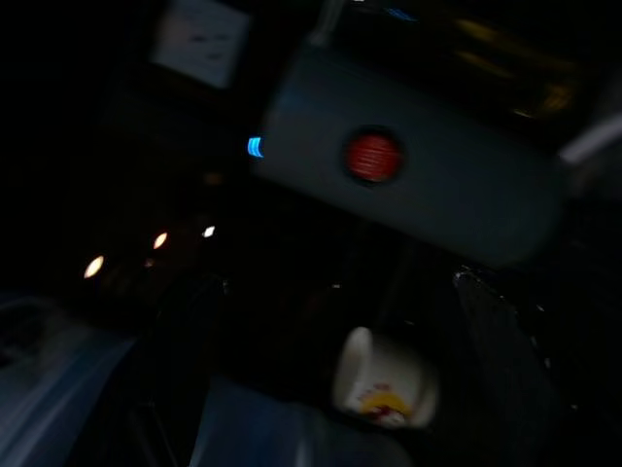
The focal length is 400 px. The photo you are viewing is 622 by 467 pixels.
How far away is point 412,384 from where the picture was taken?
0.387 metres

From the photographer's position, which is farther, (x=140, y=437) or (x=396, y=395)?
(x=396, y=395)

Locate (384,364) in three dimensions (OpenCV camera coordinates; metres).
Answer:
(0.069, 0.131, 0.390)

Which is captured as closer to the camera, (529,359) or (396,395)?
(529,359)

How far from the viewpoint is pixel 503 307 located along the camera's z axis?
0.280 feet

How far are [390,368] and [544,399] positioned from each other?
0.337 meters

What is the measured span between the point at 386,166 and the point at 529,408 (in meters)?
0.275

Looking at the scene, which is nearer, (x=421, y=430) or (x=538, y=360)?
(x=538, y=360)

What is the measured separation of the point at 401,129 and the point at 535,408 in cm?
28.1

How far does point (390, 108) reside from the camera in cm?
32.4

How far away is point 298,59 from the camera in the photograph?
1.080 feet

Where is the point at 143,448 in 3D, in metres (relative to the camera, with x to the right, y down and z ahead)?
(-0.029, 0.037, 0.067)

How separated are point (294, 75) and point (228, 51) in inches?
8.08

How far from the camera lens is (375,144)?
1.079ft

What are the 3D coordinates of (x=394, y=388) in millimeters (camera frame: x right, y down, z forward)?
(78, 153, 385)

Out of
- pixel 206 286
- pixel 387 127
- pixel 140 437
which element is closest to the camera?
pixel 140 437

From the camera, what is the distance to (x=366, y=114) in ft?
1.057

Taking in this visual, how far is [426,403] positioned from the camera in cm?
37.9

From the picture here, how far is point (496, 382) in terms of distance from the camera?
0.081 m

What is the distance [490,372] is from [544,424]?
0.017m

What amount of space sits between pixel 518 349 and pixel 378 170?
26.8 cm

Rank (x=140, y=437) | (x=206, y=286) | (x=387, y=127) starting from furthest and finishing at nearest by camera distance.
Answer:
(x=387, y=127) → (x=206, y=286) → (x=140, y=437)

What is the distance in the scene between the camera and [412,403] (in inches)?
15.04
